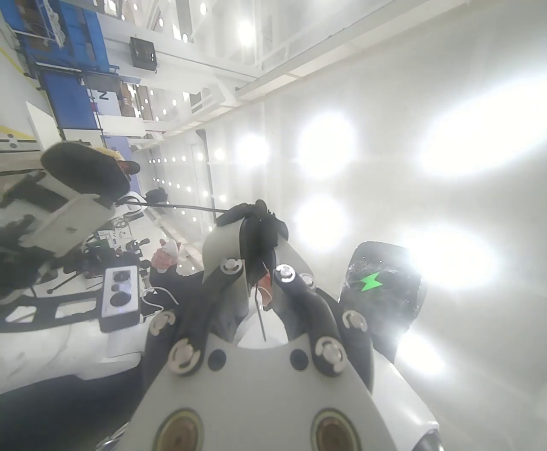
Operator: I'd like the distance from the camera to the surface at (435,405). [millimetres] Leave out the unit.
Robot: 3561
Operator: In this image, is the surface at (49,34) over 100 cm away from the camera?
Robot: Yes
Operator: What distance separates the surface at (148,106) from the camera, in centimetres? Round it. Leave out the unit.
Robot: 557
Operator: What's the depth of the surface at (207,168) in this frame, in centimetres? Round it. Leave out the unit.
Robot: 638
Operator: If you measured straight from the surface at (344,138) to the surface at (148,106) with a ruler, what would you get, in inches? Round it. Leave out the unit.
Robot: 218
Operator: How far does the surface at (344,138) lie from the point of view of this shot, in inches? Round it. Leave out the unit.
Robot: 153
